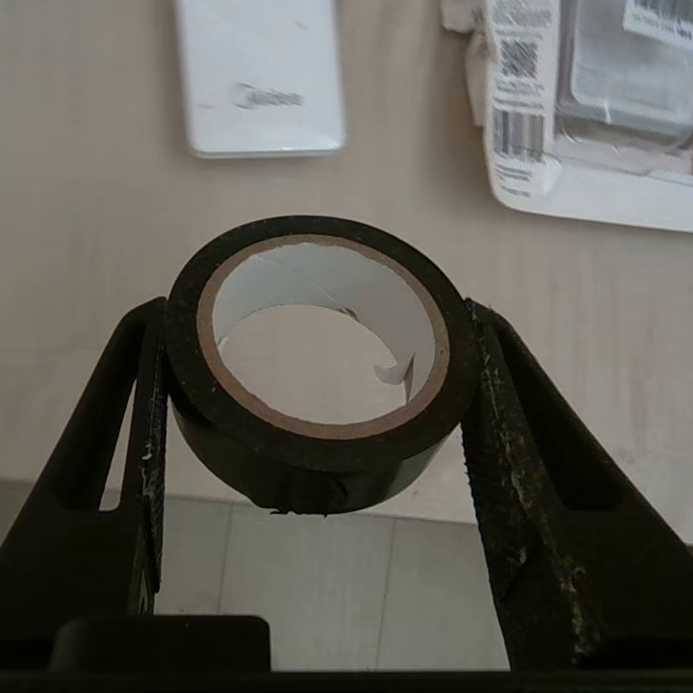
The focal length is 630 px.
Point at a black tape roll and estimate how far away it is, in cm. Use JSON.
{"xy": [307, 468], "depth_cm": 9.2}
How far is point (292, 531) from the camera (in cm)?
77.0
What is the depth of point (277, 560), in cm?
76.3
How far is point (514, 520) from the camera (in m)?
0.082
